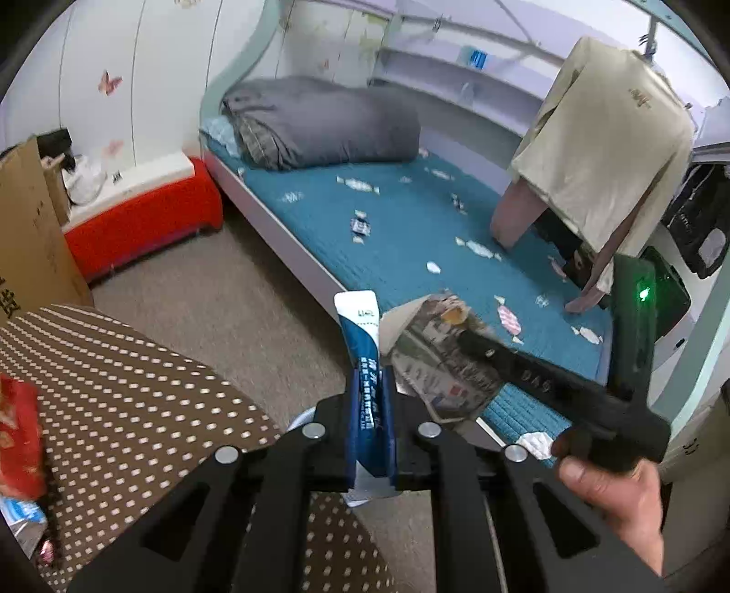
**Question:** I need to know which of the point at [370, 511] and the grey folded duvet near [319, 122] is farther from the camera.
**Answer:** the grey folded duvet near [319, 122]

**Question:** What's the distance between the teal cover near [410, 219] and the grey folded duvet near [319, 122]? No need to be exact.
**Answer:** 53 centimeters

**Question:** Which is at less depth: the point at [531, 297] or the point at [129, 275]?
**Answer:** the point at [531, 297]

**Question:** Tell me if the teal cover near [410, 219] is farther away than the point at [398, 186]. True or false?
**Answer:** false

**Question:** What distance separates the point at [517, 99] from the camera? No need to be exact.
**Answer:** 99 centimeters

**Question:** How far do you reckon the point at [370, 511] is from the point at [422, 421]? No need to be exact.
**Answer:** 85 centimeters

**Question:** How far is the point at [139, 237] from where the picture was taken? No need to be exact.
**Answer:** 92 centimeters

